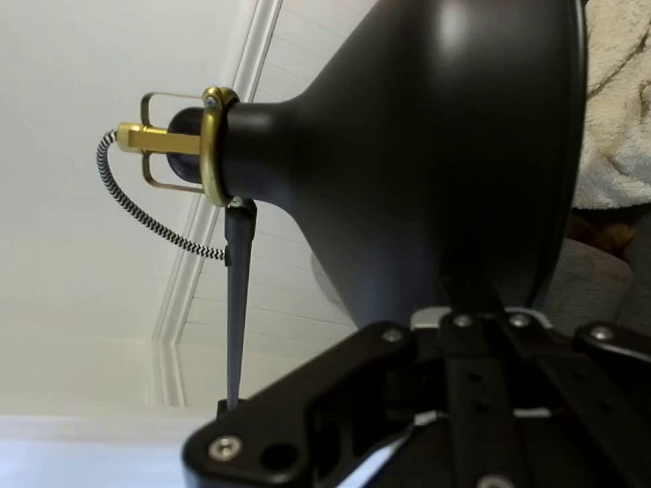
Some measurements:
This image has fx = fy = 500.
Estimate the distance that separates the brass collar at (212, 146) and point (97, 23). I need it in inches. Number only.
53.7

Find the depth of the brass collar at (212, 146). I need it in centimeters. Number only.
21.7

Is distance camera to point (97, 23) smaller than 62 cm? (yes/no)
No.

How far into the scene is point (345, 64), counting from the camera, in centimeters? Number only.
19.3

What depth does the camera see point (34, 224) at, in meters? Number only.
1.440

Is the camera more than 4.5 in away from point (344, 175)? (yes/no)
Yes.

